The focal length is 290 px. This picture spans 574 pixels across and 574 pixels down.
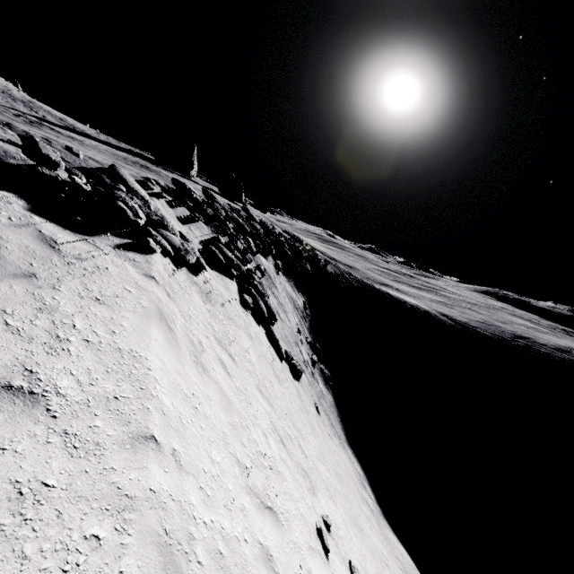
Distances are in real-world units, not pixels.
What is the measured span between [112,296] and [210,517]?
3.90 metres

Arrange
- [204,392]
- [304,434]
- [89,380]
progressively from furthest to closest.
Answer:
1. [304,434]
2. [204,392]
3. [89,380]

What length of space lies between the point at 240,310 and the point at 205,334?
15.2 ft

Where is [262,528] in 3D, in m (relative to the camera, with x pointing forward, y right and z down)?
(4.94, -0.42, 4.16)

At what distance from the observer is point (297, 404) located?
13.6m

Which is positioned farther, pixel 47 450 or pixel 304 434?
pixel 304 434

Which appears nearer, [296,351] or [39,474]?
[39,474]

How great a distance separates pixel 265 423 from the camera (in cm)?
819

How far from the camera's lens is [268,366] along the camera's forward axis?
12.2m

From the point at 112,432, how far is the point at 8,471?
3.11 feet

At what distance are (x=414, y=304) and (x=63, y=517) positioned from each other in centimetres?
6158

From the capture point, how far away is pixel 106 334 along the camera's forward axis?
14.6ft

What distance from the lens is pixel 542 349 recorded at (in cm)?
6081

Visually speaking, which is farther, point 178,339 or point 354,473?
point 354,473

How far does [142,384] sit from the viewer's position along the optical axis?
417 cm

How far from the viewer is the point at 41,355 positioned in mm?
3465

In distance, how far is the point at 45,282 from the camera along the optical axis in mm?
4418

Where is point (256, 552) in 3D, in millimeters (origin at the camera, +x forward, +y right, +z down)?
(4375, -458, 4040)

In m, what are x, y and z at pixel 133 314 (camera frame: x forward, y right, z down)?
(5.29, -2.83, 0.50)

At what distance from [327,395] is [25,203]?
1971cm

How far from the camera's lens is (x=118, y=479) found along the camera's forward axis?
3.00 meters

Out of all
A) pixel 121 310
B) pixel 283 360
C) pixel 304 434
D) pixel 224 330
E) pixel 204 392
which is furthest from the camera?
pixel 283 360

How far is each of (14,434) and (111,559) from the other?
1.43 m
